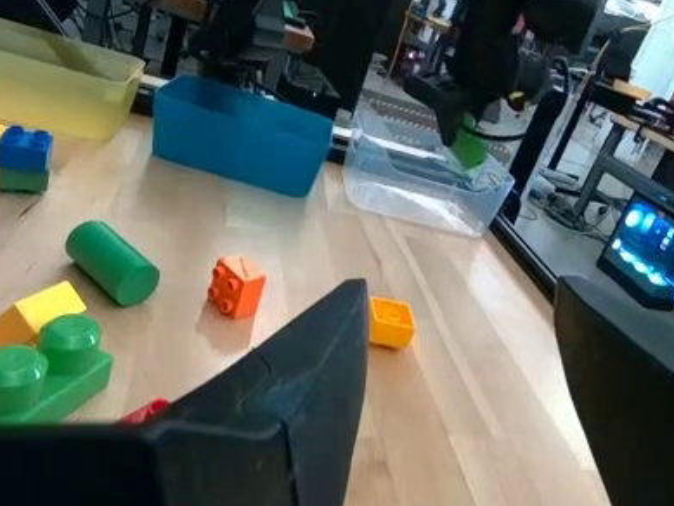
Check which of the green block near 35,383 and the small orange brick near 234,291 is farther from the camera. Tell me briefly.
Answer: The small orange brick, it's more distant.
Which is at less depth: the yellow cube near 16,328 or the blue tray near 231,132? Tell me briefly.
Answer: That's the yellow cube.
Ignore everything else; how wide is the small orange brick near 234,291? A rough figure will do. Tell me briefly.
Answer: It measures about 34 mm.
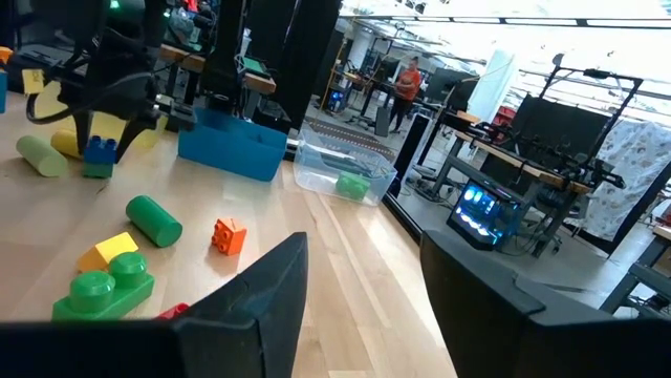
Check which of the small orange brick and the yellow cube near 120,245 is farther from the camera. Tell me briefly.
Answer: The small orange brick, it's more distant.
